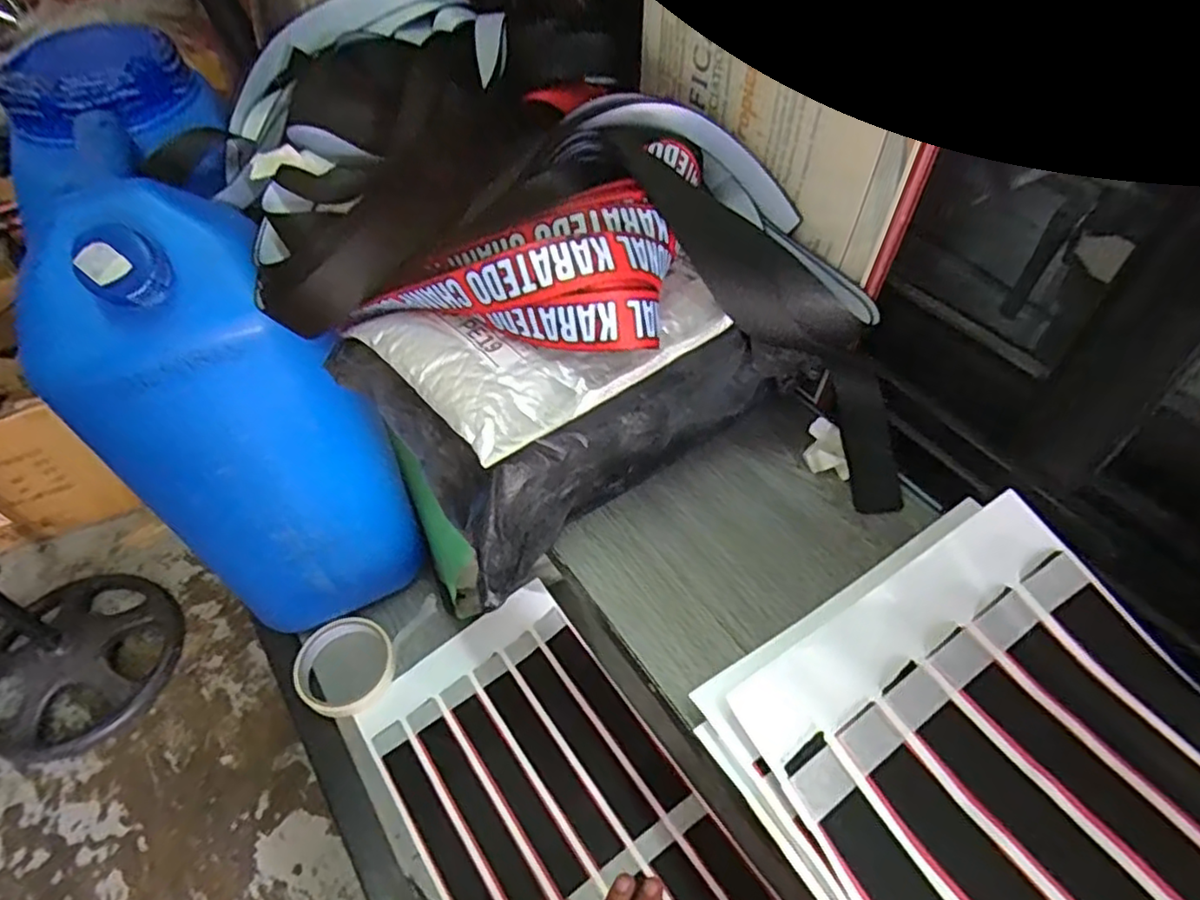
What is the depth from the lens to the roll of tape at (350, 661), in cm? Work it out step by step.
Opposite edges: (292, 668), (395, 667)
Real size parallel to the image plane ≈ 9.7 cm
Size in pixels = √((395 − 292)² + (668 − 667)²) = 103 px
Focal length ≈ 670 px
Distance = focal length × real size ÷ size in pixels = 670 × 9.7 ÷ 103 = 63.1 cm
